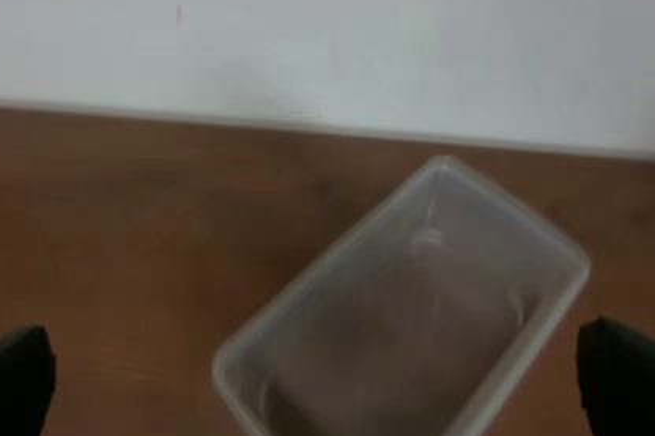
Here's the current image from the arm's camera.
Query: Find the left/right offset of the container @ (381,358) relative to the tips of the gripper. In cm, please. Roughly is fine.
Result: 5 cm to the right
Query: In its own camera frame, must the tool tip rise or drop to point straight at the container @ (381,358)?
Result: down
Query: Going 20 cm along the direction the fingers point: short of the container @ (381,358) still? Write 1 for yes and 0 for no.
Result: 1
